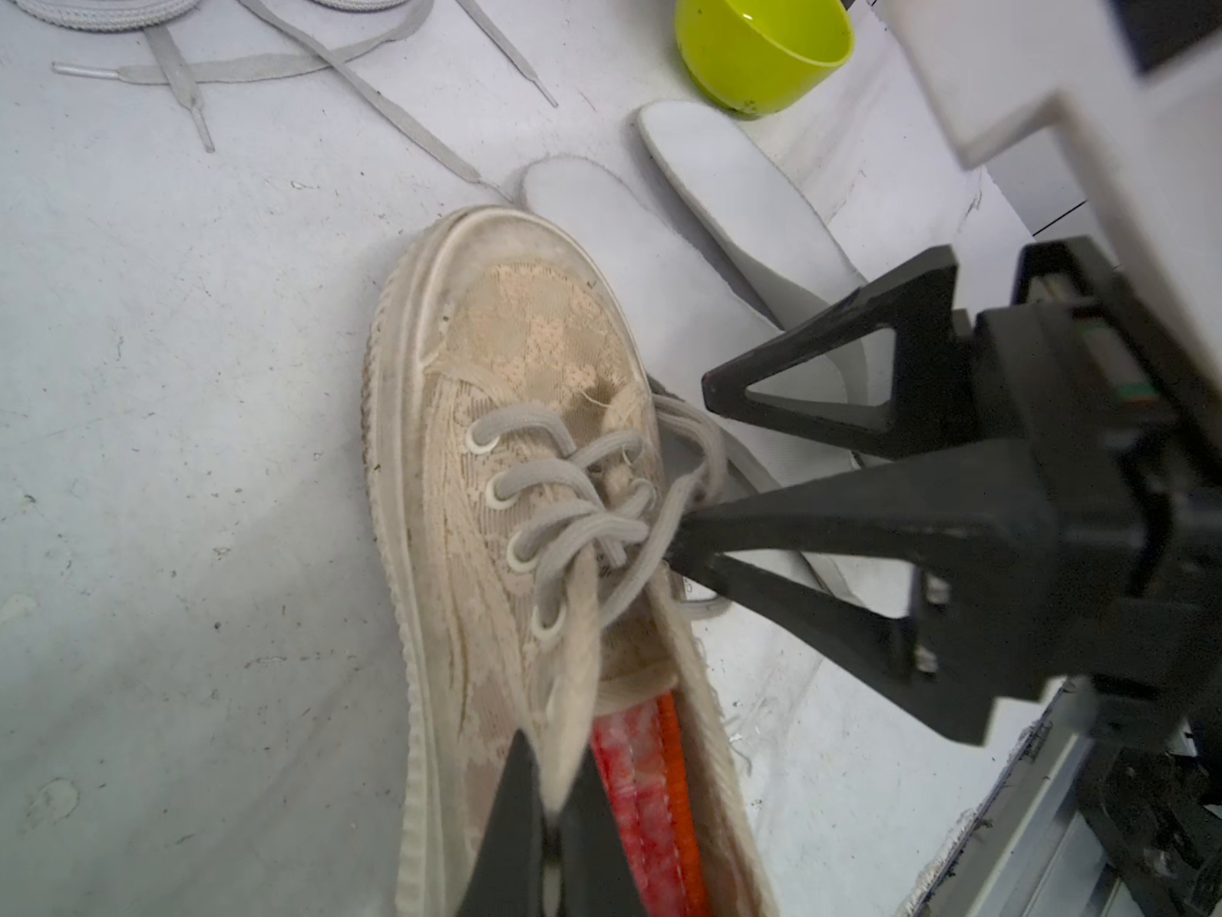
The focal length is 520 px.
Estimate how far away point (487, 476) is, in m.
0.13
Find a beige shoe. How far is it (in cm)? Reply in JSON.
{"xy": [525, 518], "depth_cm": 12.1}
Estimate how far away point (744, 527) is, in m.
0.12
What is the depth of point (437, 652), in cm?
11.3
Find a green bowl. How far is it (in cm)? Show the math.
Position in the image: (760, 44)
Edge pixels: (682, 56), (850, 56)
Size in pixels = 850 - 682 = 168 px
Physical size ~ 9.7 cm
Depth = focal length * physical size / size in pixels = 520 * 9.7 / 168 = 30.0 cm
